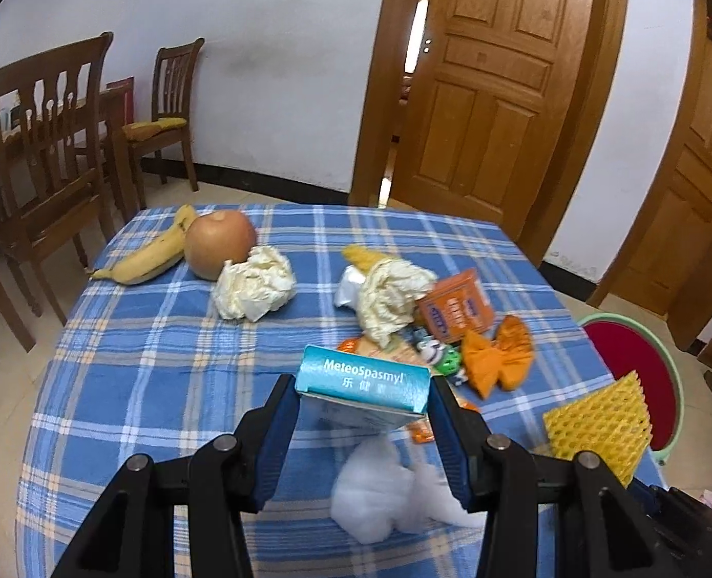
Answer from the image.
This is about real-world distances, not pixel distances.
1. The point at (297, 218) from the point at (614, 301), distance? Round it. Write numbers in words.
seventy-four inches
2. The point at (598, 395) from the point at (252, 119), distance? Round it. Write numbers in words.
sixty-eight inches
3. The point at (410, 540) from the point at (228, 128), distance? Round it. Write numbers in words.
seventy-two inches
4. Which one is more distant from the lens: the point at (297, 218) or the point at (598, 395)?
the point at (297, 218)
